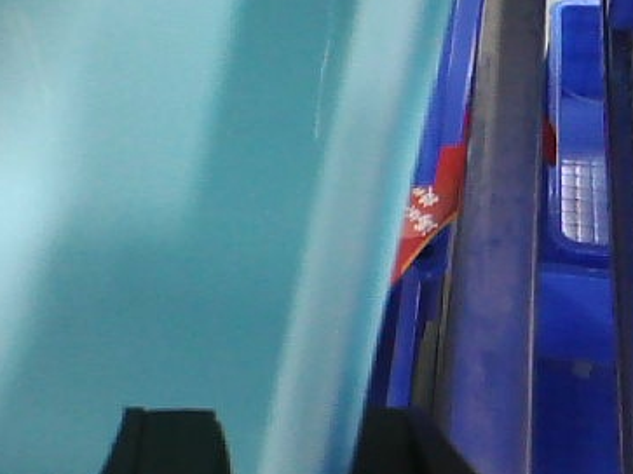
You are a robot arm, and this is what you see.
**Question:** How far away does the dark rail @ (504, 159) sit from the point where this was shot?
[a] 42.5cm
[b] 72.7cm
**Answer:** a

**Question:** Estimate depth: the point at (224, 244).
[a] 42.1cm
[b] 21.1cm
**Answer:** b

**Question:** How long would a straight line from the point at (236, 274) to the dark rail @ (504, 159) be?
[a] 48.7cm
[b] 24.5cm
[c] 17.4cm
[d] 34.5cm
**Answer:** b

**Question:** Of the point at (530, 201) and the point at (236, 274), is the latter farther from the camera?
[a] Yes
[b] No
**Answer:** b

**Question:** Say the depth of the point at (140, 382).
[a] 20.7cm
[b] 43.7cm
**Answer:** a

